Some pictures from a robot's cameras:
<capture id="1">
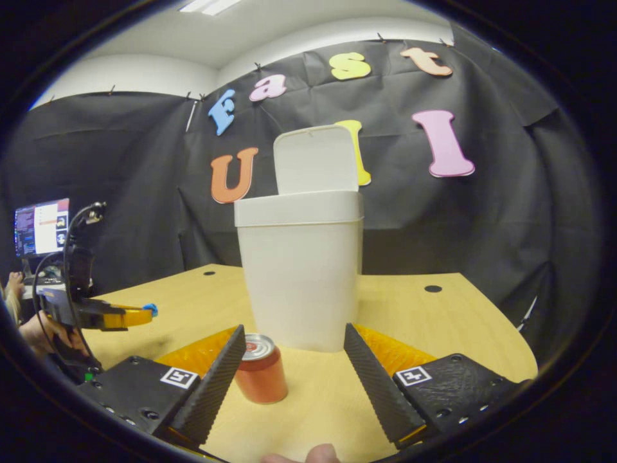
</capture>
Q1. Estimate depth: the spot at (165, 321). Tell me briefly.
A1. Around 0.379 m.

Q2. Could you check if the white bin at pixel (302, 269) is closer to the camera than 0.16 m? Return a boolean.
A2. False

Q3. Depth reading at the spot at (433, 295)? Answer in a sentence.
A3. The spot at (433, 295) sits about 0.483 m away.

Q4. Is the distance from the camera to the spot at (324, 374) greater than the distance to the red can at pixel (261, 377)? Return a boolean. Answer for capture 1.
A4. True

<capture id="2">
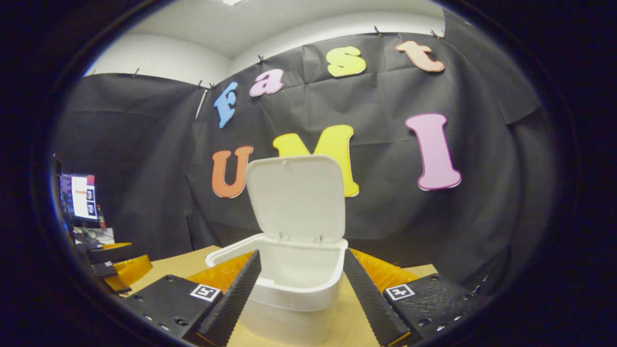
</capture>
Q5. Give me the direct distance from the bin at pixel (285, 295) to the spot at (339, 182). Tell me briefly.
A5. Best guess: 0.230 m.

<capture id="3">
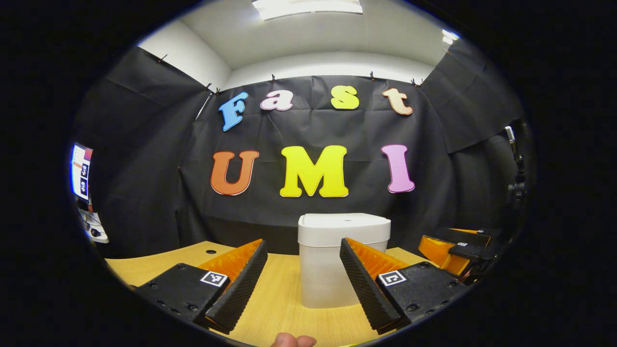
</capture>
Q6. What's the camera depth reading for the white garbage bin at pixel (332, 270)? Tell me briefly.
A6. Close to 0.249 m.

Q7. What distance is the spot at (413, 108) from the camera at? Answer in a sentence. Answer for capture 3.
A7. The spot at (413, 108) sits about 0.733 m away.

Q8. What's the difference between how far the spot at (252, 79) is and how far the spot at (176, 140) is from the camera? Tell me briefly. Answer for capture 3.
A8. About 0.615 m further away.

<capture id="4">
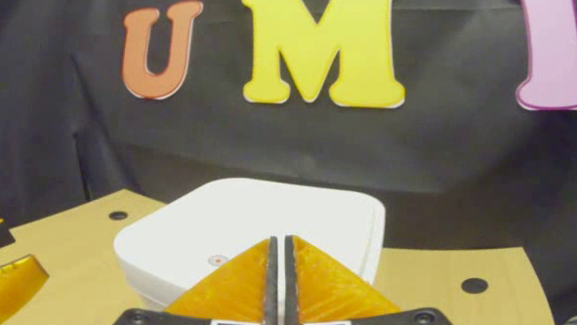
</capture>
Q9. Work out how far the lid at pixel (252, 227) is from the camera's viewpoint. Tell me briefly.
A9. Approximately 0.253 m.

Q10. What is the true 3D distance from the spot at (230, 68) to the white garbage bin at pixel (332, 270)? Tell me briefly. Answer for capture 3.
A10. ~2.397 m

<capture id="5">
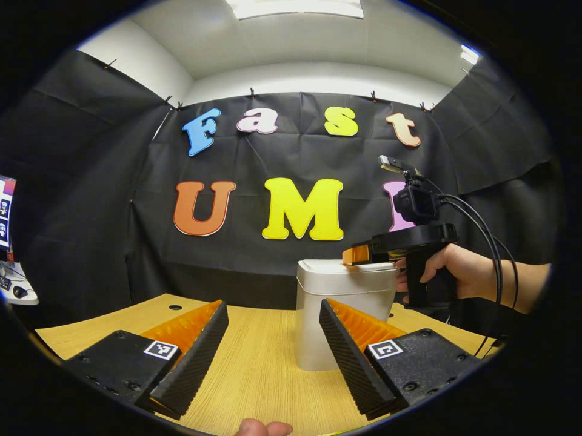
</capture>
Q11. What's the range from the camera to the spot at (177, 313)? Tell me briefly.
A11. 0.502 m from the camera.

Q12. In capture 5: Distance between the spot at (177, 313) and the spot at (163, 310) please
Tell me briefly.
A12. approx 0.056 m

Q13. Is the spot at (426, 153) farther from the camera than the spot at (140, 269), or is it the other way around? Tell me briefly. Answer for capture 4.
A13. Probably the spot at (426, 153).

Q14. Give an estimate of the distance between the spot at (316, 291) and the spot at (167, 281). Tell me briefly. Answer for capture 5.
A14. Around 0.748 m, point to point.

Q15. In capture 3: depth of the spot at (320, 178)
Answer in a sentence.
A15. The spot at (320, 178) sits about 0.733 m away.

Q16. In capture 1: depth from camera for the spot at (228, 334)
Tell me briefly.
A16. About 0.117 m from the camera.

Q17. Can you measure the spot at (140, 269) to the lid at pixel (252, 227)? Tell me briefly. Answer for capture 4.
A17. Roughly 0.099 m in a straight line.

